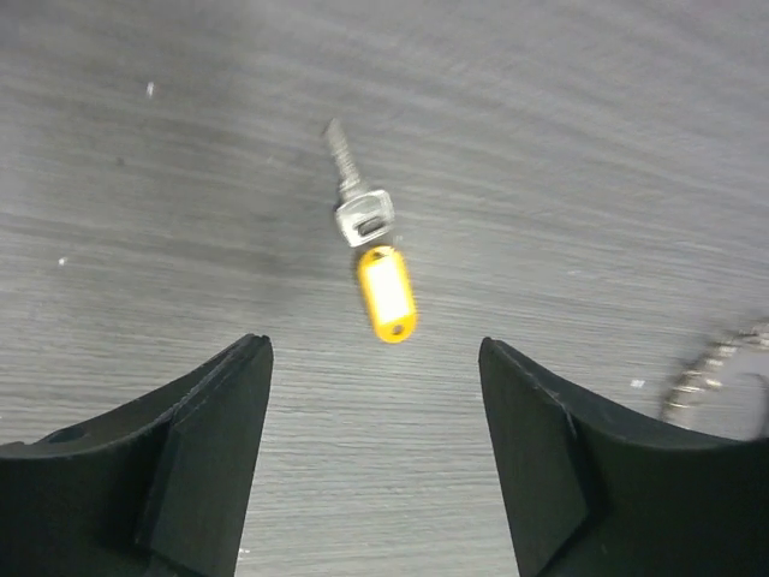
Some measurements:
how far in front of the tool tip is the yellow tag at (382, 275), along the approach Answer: 6.2 cm.
